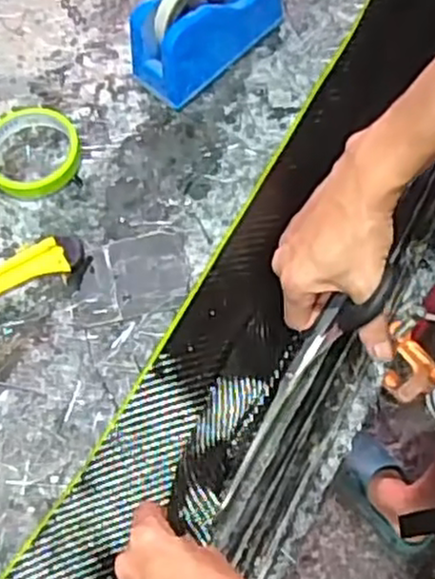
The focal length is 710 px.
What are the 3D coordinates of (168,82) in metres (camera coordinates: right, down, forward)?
(-0.049, -0.203, 0.699)

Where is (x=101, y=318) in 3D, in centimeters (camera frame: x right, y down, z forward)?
(-10.2, 2.6, 62.4)

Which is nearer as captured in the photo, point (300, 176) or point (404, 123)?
point (404, 123)

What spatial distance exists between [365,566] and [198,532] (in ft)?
2.857

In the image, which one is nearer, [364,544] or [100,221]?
[100,221]

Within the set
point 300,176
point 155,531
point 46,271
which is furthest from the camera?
point 300,176

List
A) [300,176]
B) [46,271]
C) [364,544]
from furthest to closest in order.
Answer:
[364,544], [300,176], [46,271]

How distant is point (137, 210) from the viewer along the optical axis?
670mm

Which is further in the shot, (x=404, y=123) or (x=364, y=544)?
(x=364, y=544)

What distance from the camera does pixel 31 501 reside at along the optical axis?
1.836 ft

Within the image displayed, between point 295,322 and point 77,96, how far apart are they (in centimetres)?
35.1

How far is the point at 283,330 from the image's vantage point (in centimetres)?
55.3

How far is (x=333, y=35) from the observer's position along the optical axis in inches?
29.53

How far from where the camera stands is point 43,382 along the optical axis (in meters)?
0.604

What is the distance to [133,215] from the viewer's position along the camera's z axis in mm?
668

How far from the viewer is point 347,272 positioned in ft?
1.635

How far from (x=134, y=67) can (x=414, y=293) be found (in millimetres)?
350

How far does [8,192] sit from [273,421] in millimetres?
337

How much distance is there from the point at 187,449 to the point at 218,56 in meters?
0.396

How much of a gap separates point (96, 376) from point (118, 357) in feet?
0.079

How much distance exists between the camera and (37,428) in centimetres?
58.6

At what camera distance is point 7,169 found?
694 millimetres

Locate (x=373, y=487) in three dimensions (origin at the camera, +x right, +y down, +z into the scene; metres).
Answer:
(0.268, 0.341, 1.252)
